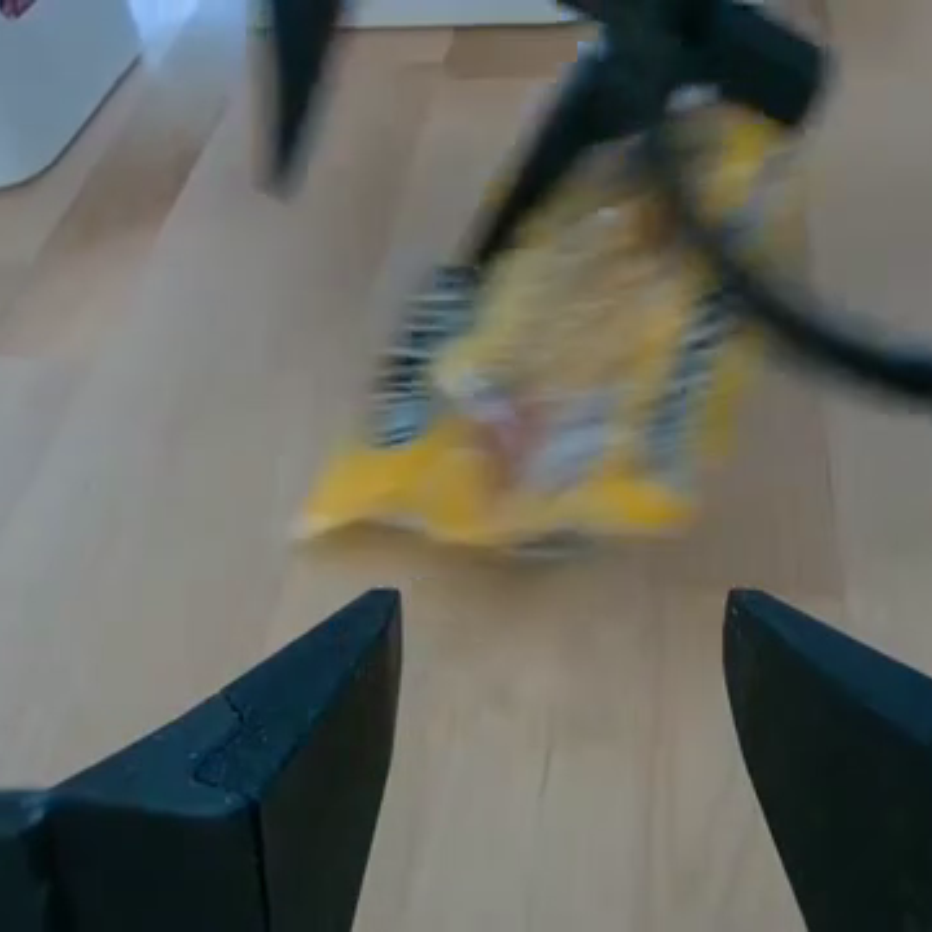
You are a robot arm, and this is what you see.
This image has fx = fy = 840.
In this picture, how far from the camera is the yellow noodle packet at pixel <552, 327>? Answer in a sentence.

Judging by eye, the yellow noodle packet at pixel <552, 327> is 0.216 m from the camera.

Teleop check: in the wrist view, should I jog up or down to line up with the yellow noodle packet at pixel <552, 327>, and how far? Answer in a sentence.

To bring the jaws onto the yellow noodle packet at pixel <552, 327> vertically in the wrist view, the gripper should travel 0.017 m up.

